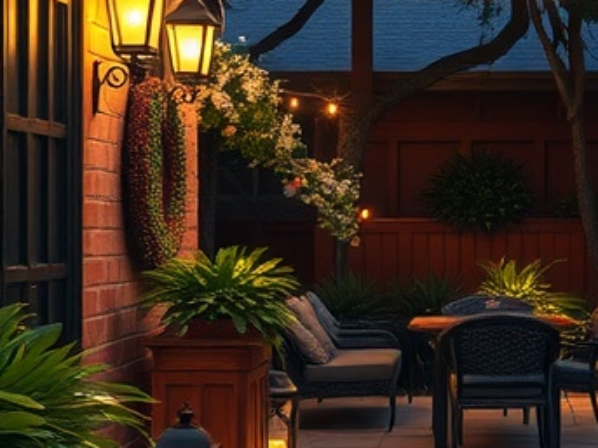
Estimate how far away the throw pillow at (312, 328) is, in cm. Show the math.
Edges: (289, 298), (326, 364)
Physical span ≈ 44.9 cm
Apparent span = √((326 - 289)² + (364 - 298)²) = 76 px
Focal length ≈ 1970 px
Distance from the camera = focal length × physical span / apparent span = 1970 × 44.9 / 76 = 1163.9 cm
